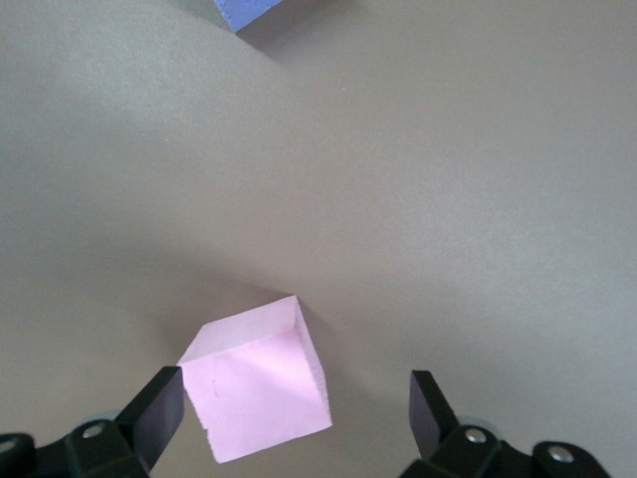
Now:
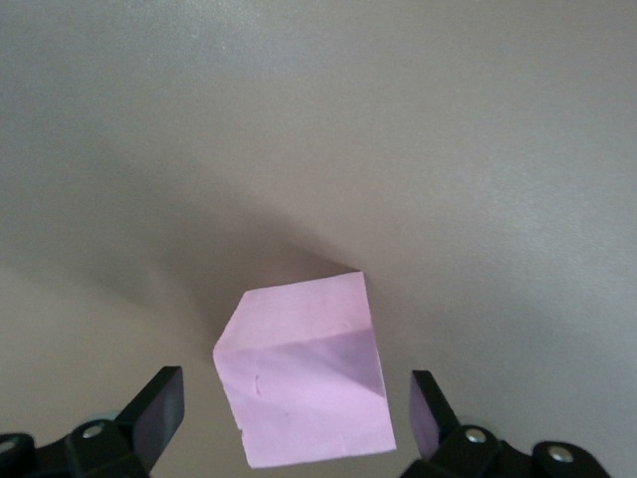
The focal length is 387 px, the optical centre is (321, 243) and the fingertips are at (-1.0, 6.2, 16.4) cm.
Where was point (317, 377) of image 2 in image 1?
[261, 374]
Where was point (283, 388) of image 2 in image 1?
[235, 388]
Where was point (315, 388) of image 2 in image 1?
[261, 384]
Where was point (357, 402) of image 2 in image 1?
[295, 391]
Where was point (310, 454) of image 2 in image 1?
[265, 441]
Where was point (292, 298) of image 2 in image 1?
[238, 321]
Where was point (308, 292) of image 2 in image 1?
[251, 315]
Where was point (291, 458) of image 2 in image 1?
[250, 448]
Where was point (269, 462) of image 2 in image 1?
[233, 455]
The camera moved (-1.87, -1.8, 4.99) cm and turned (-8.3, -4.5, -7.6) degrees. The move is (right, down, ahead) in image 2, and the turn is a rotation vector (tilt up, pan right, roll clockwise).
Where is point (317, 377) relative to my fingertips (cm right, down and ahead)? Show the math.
Match in image 1: (261, 374)
Lens distortion: small
Without the rotation = (261, 374) rotated by (8.3, 4.5, 7.6) degrees = (281, 307)
Parallax in y = 307 − 377 = -70 px
Pixels from centre = 307 − 243 = 64 px
Depth = (focal length × move down − pixels from centre × move ahead) / parallax = (387 × (-1.8) − 64 × 4.99) / (-70) = (-696.6 − 319.36) / (-70) = -1015.96 / (-70) = 14.5 cm
Right of the camera = (x − centre x) × depth / focal length = (317 − 321) × 14.5 / 387 = -0.1 cm
Down from the camera = (y − centre y) × depth / focal length = (377 − 243) × 14.5 / 387 = 5.0 cm
Offset = (right, down, depth) − fingertips = (-0.1, 5.0, 14.5) − (-1.0, 6.2, 16.4) = (0.9, -1.2, -1.9) cm
Would closing now pinch that exact spot? maybe
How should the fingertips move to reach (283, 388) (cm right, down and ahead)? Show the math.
Match in image 1: (235, 388)
Lens distortion: small
Without the rotation = (235, 388) rotated by (8.3, 4.5, 7.6) degrees = (255, 316)
Parallax in y = 316 − 388 = -72 px
Pixels from centre = 316 − 243 = 73 px
Depth = (focal length × move down − pixels from centre × move ahead) / parallax = (387 × (-1.8) − 73 × 4.99) / (-72) = (-696.6 − 364.27) / (-72) = -1060.87 / (-72) = 14.7 cm
Right of the camera = (x − centre x) × depth / focal length = (283 − 321) × 14.7 / 387 = -1.4 cm
Down from the camera = (y − centre y) × depth / focal length = (388 − 243) × 14.7 / 387 = 5.5 cm
Offset = (right, down, depth) − fingertips = (-1.4, 5.5, 14.7) − (-1.0, 6.2, 16.4) = (-0.4, -0.7, -1.7) cm
Would closing now pinch that exact spot? yes
